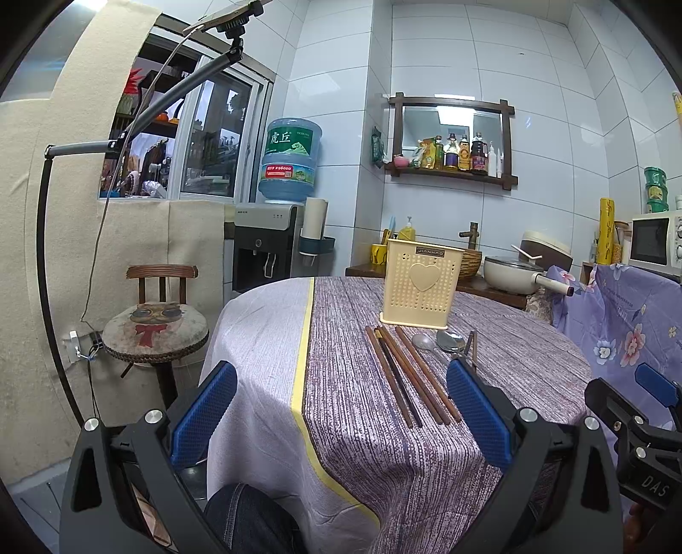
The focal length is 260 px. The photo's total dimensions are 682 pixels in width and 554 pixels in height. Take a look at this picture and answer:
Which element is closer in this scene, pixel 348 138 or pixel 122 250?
pixel 122 250

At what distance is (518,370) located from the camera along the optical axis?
0.312 meters

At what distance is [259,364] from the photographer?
291 millimetres

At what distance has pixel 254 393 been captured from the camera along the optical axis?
250mm

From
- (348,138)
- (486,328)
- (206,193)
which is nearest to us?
(486,328)

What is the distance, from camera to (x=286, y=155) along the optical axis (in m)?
1.002

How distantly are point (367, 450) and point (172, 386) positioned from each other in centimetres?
68.8

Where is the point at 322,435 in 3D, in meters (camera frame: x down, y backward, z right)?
(0.132, -0.205, -0.018)

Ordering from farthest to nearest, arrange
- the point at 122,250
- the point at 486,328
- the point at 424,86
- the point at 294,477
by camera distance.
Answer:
the point at 424,86, the point at 122,250, the point at 486,328, the point at 294,477

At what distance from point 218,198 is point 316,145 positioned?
1.687 ft

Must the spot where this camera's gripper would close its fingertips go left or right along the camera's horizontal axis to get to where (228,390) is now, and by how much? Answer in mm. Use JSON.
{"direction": "left", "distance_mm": 49}

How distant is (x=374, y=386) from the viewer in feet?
0.903

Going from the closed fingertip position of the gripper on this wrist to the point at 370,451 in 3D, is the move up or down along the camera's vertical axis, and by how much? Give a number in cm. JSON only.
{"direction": "down", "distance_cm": 10.5}

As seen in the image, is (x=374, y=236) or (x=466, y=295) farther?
(x=374, y=236)

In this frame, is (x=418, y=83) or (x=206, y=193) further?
(x=418, y=83)

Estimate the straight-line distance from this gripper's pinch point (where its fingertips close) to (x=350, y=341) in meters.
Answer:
0.263

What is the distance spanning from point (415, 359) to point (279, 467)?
0.746ft

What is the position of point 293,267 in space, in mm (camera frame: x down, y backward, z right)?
(-78, -1069, -200)

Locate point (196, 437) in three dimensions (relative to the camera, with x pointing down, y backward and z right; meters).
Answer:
(0.051, -0.068, -0.050)

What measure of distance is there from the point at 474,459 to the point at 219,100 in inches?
57.64

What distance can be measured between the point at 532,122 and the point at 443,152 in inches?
26.04

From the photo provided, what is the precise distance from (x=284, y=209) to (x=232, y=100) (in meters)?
0.707

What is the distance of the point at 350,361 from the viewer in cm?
32.8

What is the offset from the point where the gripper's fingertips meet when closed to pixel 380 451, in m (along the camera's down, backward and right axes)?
(0.103, -0.056, 0.033)

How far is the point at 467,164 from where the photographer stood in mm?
1183

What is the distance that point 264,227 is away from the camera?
1.034m

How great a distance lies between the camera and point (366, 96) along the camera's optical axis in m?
1.048
